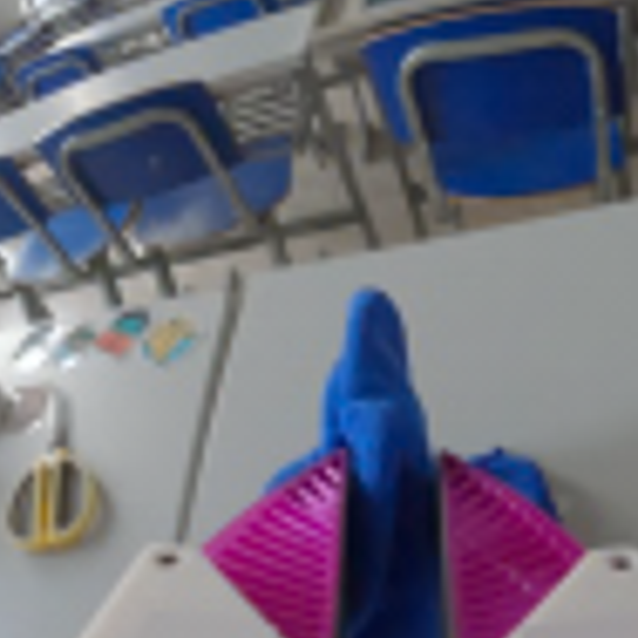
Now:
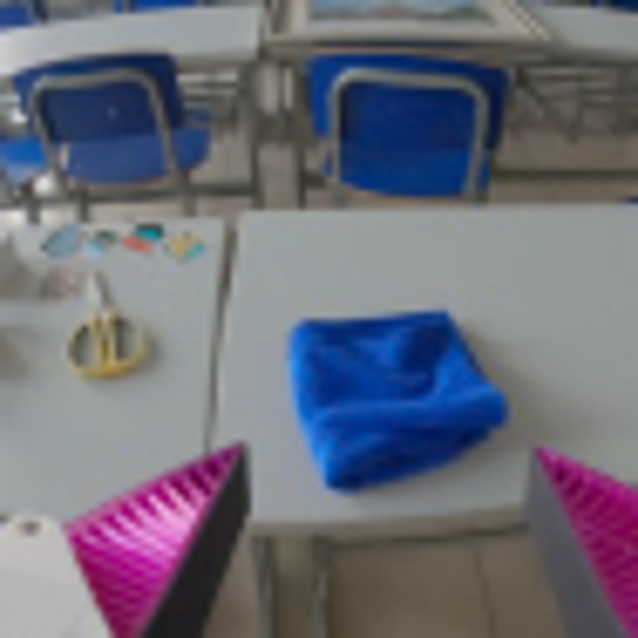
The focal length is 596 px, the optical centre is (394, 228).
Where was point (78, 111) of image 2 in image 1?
[117, 168]
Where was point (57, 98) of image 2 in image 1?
[89, 158]
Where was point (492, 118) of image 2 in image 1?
[610, 76]
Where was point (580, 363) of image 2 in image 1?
out of view
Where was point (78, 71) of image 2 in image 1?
[103, 123]
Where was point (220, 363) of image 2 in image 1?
[191, 534]
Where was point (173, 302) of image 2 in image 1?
[140, 431]
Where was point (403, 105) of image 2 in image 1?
[493, 79]
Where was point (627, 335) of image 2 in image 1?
out of view
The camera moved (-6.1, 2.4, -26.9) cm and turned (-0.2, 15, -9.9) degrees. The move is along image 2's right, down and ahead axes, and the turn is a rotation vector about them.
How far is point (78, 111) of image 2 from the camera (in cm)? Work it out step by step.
Same point in image 1: (117, 168)
Lens distortion: too large to triangulate
Depth by eye ≈ 112.8 cm
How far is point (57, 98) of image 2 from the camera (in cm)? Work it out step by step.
Same point in image 1: (89, 158)
Lens distortion: too large to triangulate
Depth by eye ≈ 109.2 cm
